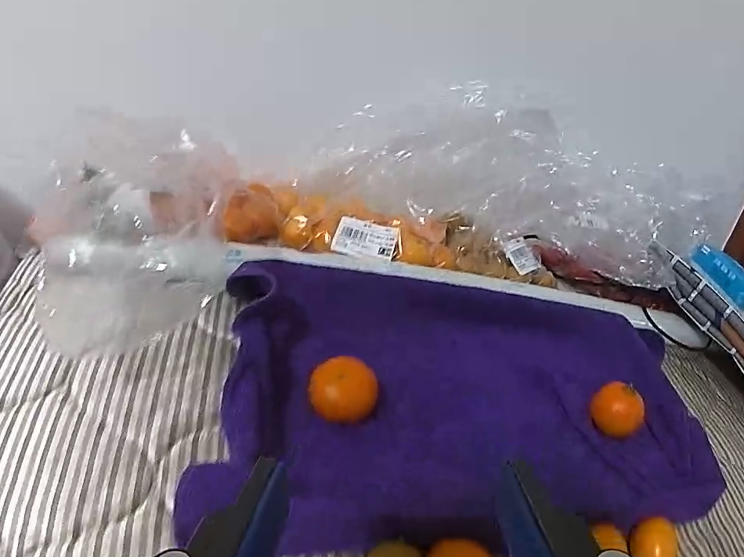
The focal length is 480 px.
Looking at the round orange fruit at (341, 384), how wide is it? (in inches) roughly 1.6 in
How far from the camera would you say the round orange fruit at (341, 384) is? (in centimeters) roughly 28.2 cm
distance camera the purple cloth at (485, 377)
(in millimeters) roughly 361 mm
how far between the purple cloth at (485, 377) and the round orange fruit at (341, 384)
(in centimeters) roughly 12.8 cm
